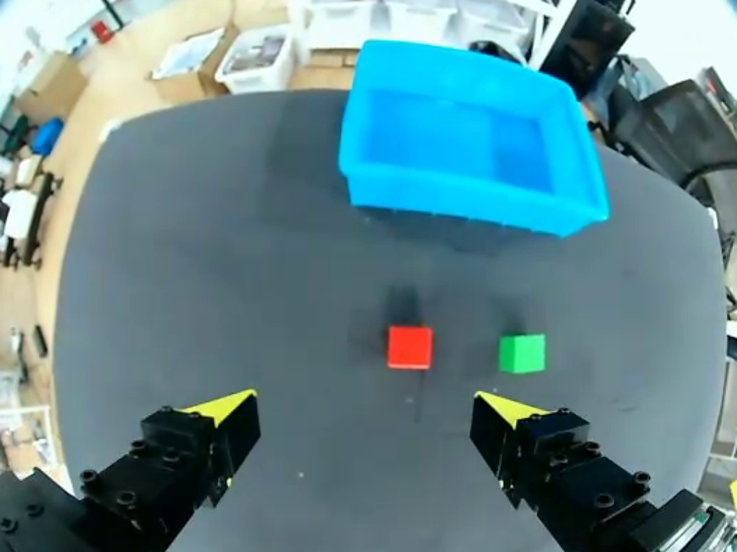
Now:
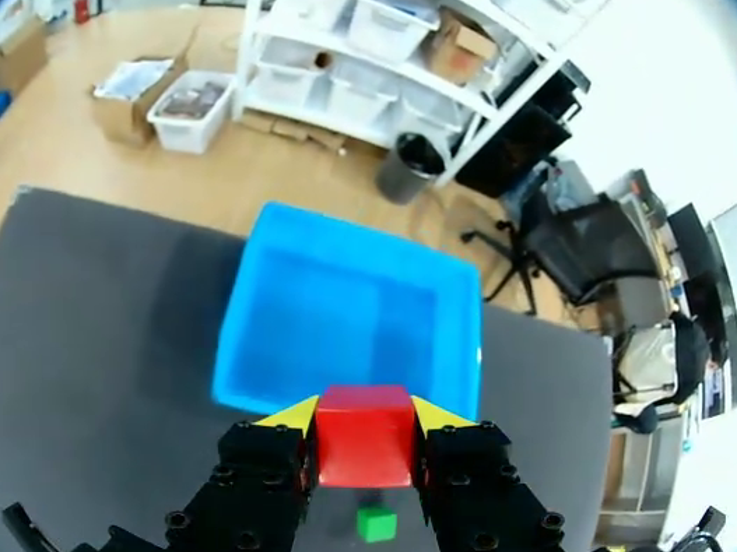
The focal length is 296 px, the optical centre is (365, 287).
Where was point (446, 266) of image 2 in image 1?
[540, 84]
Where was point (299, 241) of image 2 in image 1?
[402, 75]
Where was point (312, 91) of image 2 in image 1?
[372, 18]
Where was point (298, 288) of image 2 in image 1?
[409, 116]
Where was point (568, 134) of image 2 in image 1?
[631, 28]
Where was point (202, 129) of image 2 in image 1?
[275, 73]
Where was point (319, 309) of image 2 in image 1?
[433, 131]
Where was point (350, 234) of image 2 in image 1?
[446, 57]
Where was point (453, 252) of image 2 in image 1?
hidden
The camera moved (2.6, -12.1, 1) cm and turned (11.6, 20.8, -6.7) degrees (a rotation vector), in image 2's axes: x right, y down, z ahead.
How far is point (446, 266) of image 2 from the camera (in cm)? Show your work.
In image 1: (540, 84)
Lens distortion: too large to triangulate
Depth ≈ 29.6 cm
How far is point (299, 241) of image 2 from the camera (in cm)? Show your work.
In image 1: (402, 75)
Lens distortion: too large to triangulate
Depth ≈ 28.0 cm
